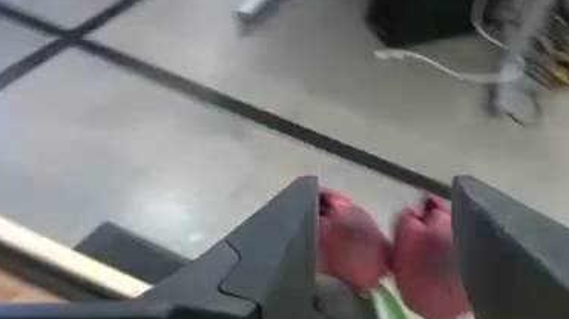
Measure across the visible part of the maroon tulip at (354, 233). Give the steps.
True size ≈ 2.9 cm
Opposite edges: (354, 204), (354, 287)
Size in the image = 287 − 204 = 83 px
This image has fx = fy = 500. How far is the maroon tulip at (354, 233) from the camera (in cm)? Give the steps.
Distance = focal length × true size / size in the image = 500 × 2.9 / 83 = 17.5 cm
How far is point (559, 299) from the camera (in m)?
0.064
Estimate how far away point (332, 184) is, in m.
1.676
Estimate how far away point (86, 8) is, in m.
2.106
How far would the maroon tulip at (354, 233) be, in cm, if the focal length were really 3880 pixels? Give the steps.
Distance = focal length × true size / size in the image = 3880 × 2.9 / 83 = 135.6 cm
